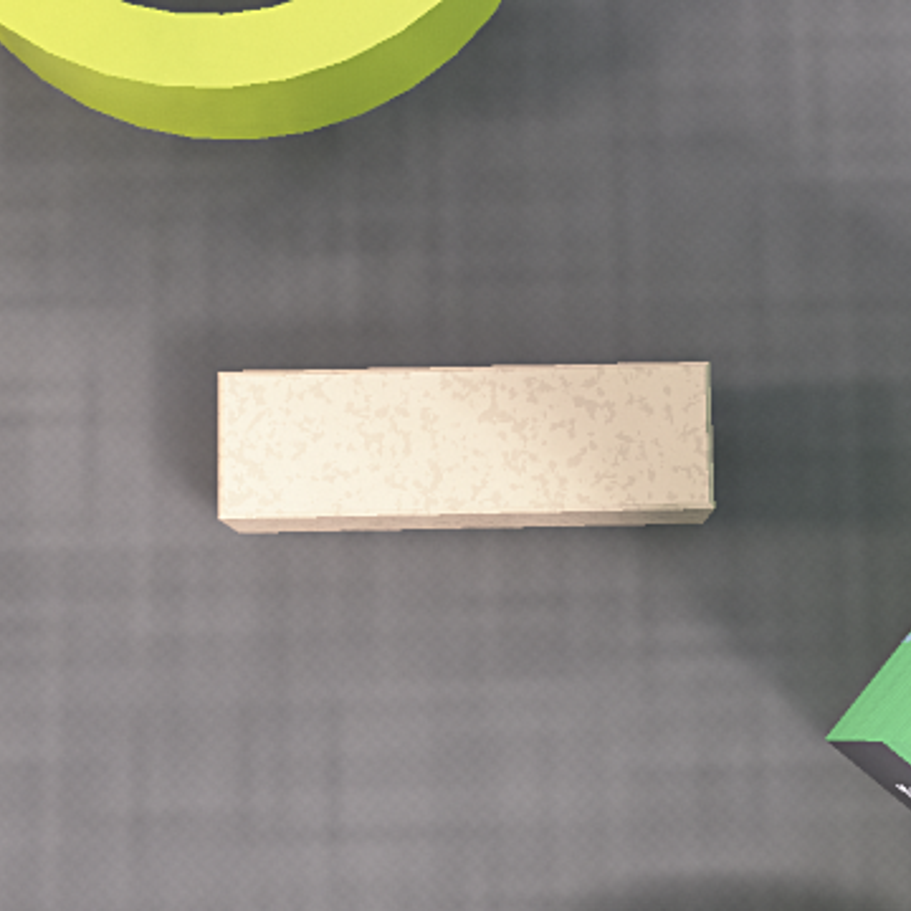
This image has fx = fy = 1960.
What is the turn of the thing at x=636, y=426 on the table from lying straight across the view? 1 degree
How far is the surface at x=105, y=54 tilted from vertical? 89 degrees
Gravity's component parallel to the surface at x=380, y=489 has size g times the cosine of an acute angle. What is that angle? 90 degrees
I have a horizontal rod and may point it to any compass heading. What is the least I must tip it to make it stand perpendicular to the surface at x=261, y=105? 0 degrees
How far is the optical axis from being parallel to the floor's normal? 8 degrees
